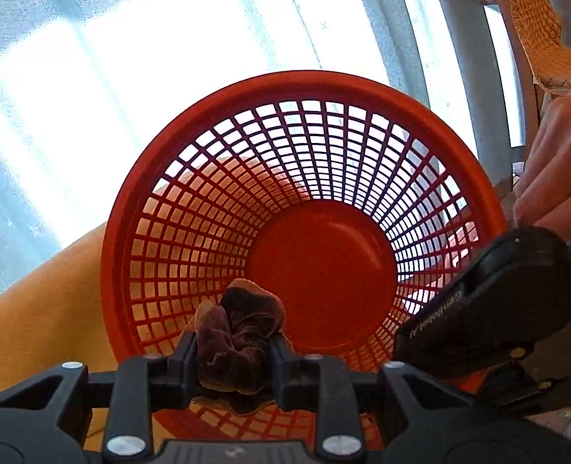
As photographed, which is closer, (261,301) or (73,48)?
(261,301)

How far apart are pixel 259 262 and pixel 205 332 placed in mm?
189

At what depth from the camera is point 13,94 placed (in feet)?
1.192

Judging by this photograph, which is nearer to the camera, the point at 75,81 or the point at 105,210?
the point at 75,81

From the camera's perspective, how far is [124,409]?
2.69 inches

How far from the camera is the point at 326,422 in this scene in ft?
0.227

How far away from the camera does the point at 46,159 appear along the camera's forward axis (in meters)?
0.416

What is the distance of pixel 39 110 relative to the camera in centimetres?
39.1

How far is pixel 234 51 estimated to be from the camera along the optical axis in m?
0.444

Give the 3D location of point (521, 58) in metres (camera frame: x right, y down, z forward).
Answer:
(0.643, -0.465, 0.752)

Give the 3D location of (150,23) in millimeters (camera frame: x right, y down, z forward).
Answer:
(-162, -274, 397)

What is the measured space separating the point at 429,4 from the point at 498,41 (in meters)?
0.336

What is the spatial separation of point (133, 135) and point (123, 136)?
0.015m

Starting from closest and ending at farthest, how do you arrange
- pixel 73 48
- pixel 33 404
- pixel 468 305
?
pixel 33 404, pixel 468 305, pixel 73 48

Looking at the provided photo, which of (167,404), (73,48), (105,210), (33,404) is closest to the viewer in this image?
(33,404)

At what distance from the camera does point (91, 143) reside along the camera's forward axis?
44.5cm

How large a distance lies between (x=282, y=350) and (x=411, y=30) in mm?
623

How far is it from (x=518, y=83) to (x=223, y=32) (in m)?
0.909

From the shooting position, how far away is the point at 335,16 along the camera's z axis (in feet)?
1.530

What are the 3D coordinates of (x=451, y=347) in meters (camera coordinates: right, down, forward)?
(0.070, 0.046, 0.136)

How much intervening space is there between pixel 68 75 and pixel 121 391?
0.470 meters

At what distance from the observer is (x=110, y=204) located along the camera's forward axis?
48.8 cm

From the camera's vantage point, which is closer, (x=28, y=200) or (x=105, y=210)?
(x=28, y=200)
